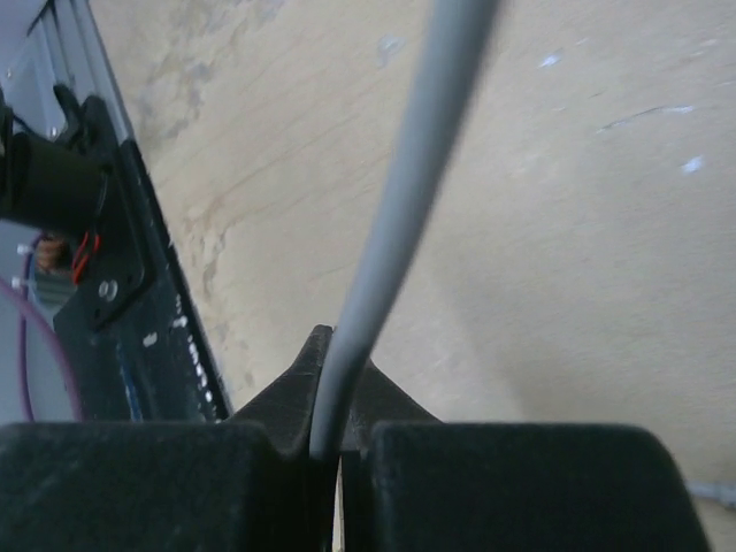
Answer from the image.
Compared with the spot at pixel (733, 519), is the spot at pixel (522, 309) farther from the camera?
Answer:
yes
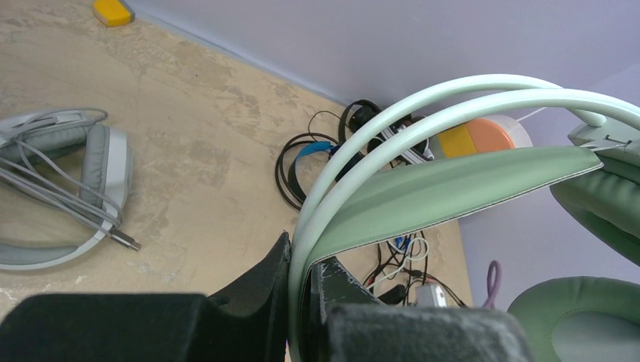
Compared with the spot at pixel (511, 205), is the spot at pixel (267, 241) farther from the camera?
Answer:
no
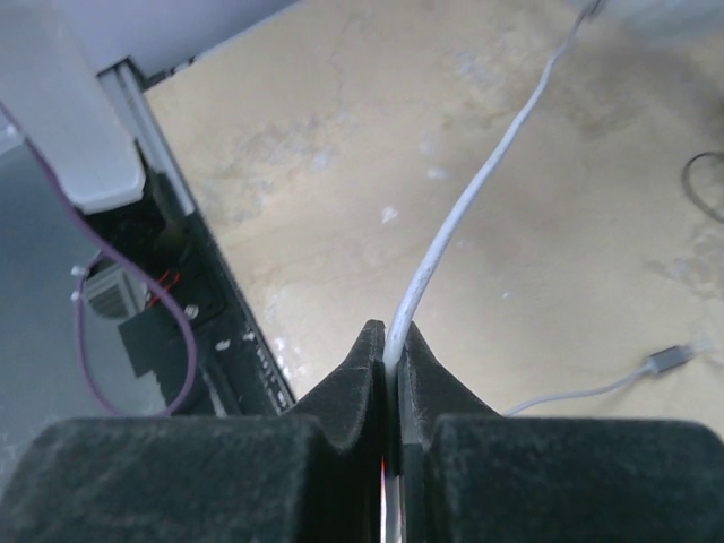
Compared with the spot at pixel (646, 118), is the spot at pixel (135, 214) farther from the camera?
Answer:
no
